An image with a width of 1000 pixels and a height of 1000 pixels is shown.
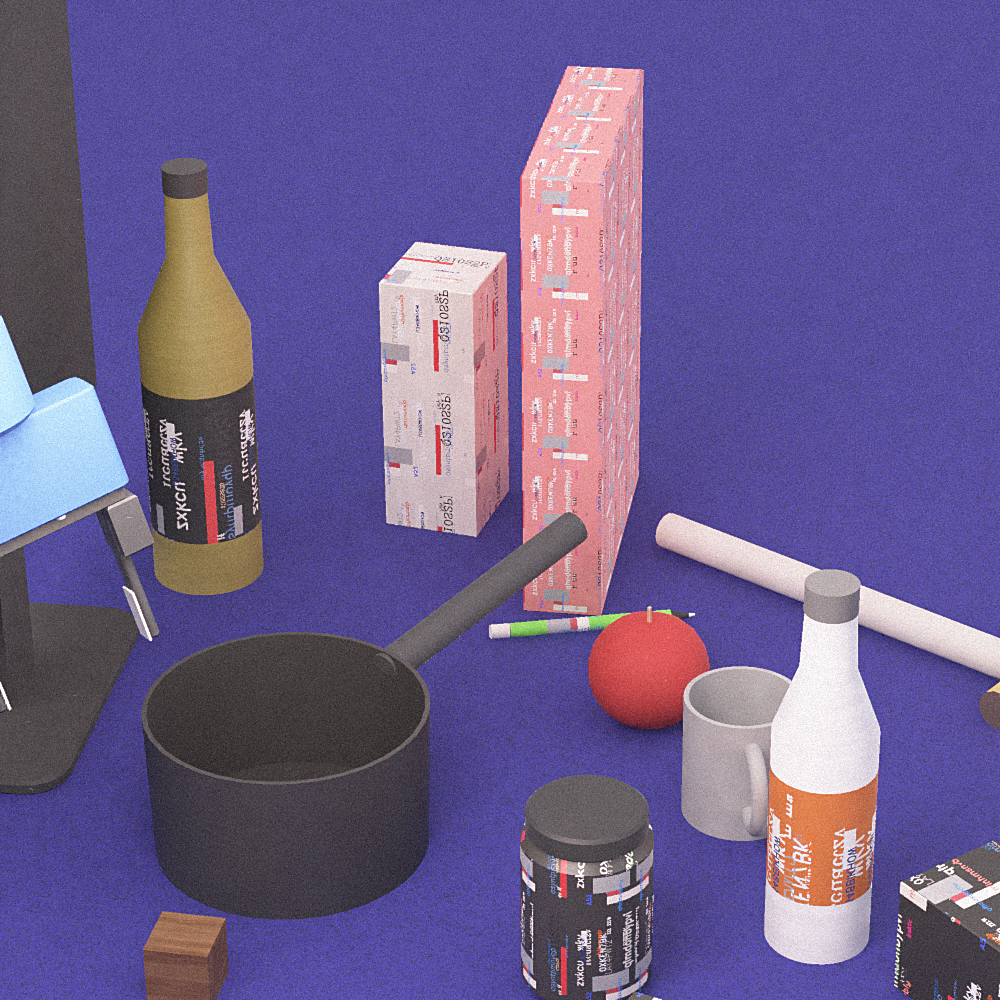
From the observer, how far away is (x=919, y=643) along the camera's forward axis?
204.6 centimetres

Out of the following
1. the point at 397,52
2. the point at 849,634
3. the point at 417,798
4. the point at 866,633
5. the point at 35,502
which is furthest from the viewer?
the point at 397,52

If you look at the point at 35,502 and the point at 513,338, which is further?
the point at 513,338

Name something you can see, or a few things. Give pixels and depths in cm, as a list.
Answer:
- block (186, 957): 170.6 cm
- mug (729, 750): 183.3 cm

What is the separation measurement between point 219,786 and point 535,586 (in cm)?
39.9

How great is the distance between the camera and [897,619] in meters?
2.053

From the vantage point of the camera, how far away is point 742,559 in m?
2.127

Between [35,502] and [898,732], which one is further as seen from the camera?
[898,732]

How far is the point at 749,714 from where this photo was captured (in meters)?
1.899

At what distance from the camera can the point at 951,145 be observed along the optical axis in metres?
2.854

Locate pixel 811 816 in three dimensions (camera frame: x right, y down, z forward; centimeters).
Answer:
(17.2, 17.4, 170.7)

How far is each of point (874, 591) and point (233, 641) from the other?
0.454 meters

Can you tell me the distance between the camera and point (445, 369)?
7.039 feet

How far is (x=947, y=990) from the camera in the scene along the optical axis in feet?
5.550

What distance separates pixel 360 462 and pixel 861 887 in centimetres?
68.9

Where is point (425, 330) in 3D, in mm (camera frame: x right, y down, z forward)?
(-51, -117, 2136)

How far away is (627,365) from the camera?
2.156 meters

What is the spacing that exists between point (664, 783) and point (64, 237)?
0.580 m
